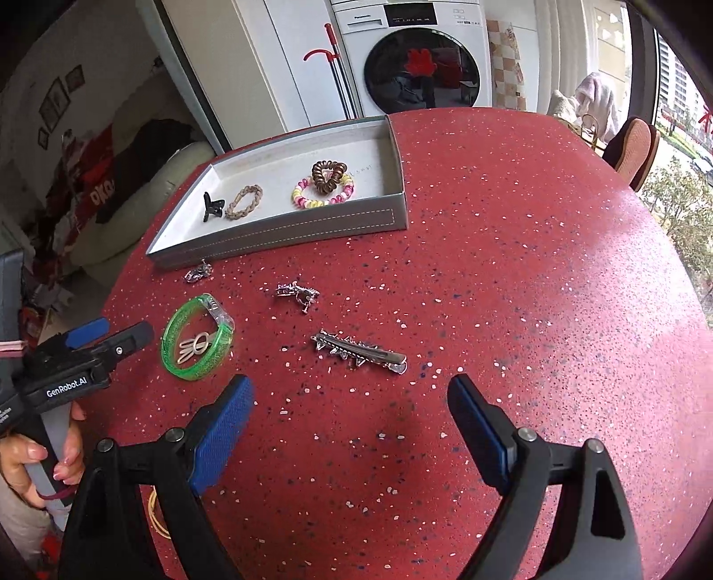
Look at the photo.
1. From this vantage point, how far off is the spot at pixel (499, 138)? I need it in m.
It's about 0.285 meters away.
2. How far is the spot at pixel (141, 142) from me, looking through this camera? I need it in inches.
33.9 inches.
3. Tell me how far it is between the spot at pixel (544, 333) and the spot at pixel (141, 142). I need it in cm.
roughly 157.0 centimeters
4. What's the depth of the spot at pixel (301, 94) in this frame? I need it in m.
Its depth is about 0.980 meters.
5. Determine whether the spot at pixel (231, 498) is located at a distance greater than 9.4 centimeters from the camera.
yes
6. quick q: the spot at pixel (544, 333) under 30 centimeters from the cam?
yes
